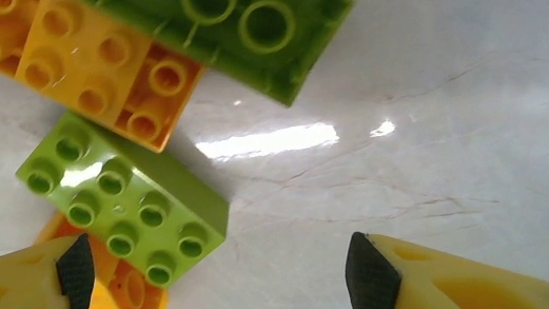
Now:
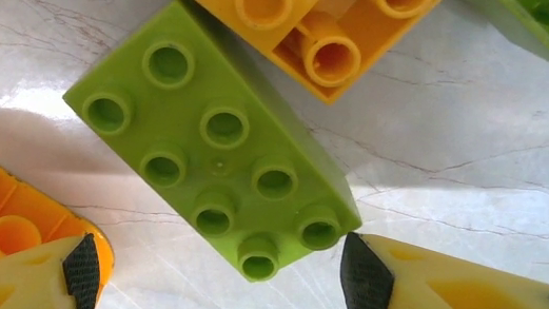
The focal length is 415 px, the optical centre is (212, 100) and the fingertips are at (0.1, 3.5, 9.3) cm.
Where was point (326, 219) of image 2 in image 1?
[190, 238]
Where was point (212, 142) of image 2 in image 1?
[105, 194]
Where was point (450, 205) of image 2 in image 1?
[308, 203]
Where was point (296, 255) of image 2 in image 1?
[187, 264]
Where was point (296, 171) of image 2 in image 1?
[162, 207]
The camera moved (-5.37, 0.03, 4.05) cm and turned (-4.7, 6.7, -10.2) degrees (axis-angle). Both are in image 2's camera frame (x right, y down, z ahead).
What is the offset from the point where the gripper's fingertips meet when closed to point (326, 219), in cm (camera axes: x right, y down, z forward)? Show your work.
Same point in image 1: (190, 238)
Lens distortion: small
With the camera's turn undone = (190, 238) rotated by (4.7, -6.7, 10.2) degrees = (121, 193)
Parallax in x = 121 − 326 = -205 px
Pixels from centre = 121 − 212 = -91 px
Depth = (focal length × move right − pixels from centre × move ahead) / parallax = (415 × (-5.37) − (-91) × 4.05) / (-205) = (-2228.55 − (-368.55)) / (-205) = -1860 / (-205) = 9.1 cm
Right of the camera = (x − centre x) × depth / focal length = (326 − 212) × 9.1 / 415 = 2.5 cm
Down from the camera = (y − centre y) × depth / focal length = (219 − 100) × 9.1 / 415 = 2.6 cm
From the fingertips = (right, down, depth) − fingertips = (2.5, 2.6, 9.1) − (0.1, 3.5, 9.3) = (2.4, -0.9, -0.2) cm
Between the fingers? maybe
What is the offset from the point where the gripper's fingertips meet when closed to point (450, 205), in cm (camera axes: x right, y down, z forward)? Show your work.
Same point in image 1: (308, 203)
Lens distortion: small
With the camera's turn undone = (308, 203) rotated by (4.7, -6.7, 10.2) degrees = (241, 177)
Parallax in x = 241 − 450 = -209 px
Pixels from centre = 241 − 212 = 29 px
Depth = (focal length × move right − pixels from centre × move ahead) / parallax = (415 × (-5.37) − 29 × 4.05) / (-209) = (-2228.55 − 117.45) / (-209) = -2346 / (-209) = 11.2 cm
Right of the camera = (x − centre x) × depth / focal length = (450 − 212) × 11.2 / 415 = 6.4 cm
Down from the camera = (y − centre y) × depth / focal length = (205 − 100) × 11.2 / 415 = 2.8 cm
From the fingertips = (right, down, depth) − fingertips = (6.4, 2.8, 11.2) − (0.1, 3.5, 9.3) = (6.3, -0.7, 1.9) cm
Between the fingers? no
